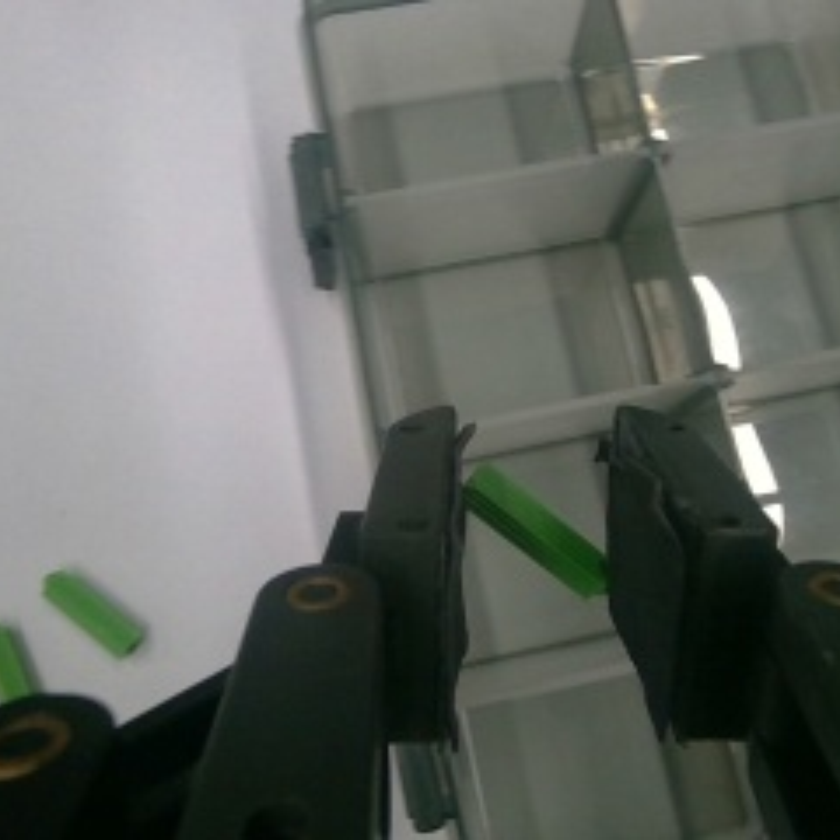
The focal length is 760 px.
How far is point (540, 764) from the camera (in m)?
0.170
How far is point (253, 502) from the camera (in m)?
0.179
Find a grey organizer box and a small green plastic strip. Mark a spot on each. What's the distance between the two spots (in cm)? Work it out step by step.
Grey organizer box: at (638, 211), depth ~ 16.8 cm
Small green plastic strip: at (89, 607), depth ~ 17.1 cm
Offset across the image ~ 15.2 cm
Depth offset = 17.1 - 16.8 = 0.3 cm
Straight-line distance = sqrt(offset across the image**2 + depth offset**2) = sqrt(15.2**2 + 0.3**2) = 15.2 cm
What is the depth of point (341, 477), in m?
0.181
